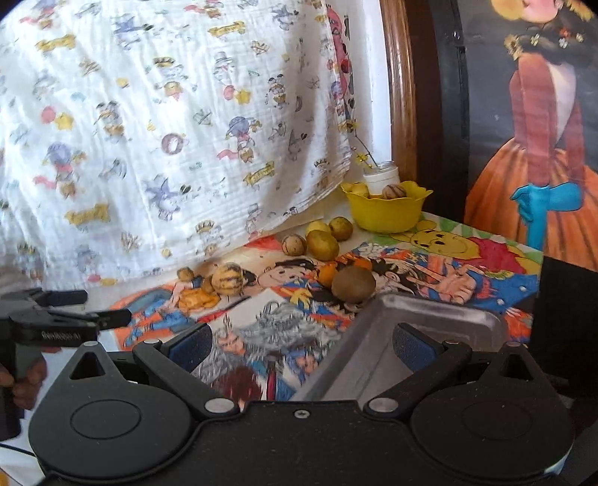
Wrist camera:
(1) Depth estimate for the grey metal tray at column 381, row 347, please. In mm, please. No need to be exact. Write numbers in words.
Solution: three hundred ten millimetres
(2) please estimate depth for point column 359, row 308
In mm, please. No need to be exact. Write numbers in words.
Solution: three hundred eighty-seven millimetres
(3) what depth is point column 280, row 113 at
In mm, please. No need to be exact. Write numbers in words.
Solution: four hundred sixty-seven millimetres
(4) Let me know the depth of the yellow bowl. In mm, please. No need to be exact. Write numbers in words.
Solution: five hundred sixty-five millimetres
